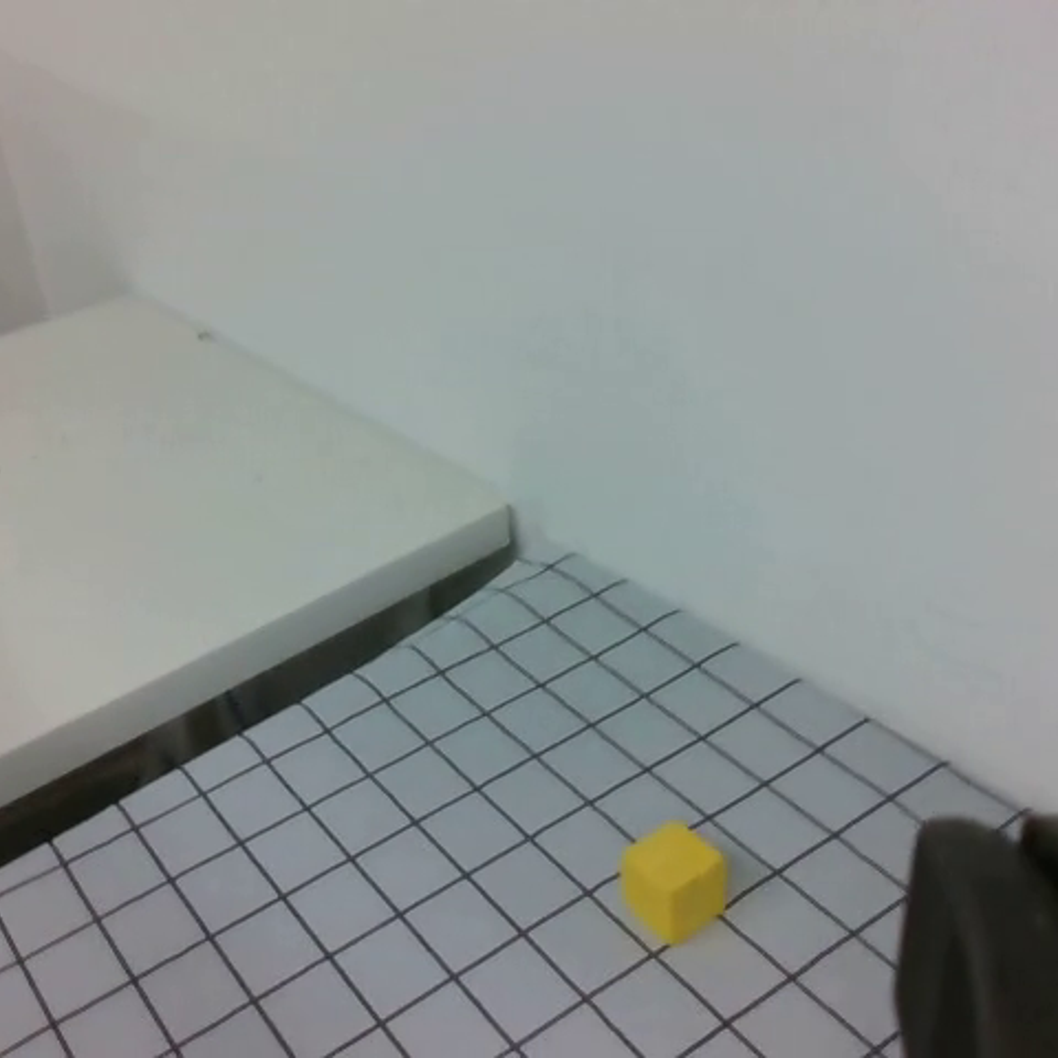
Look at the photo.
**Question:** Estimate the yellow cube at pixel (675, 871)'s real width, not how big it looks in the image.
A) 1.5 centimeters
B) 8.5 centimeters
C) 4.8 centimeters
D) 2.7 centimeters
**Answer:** C)

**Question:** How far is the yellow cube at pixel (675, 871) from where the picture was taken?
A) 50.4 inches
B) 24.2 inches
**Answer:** B)

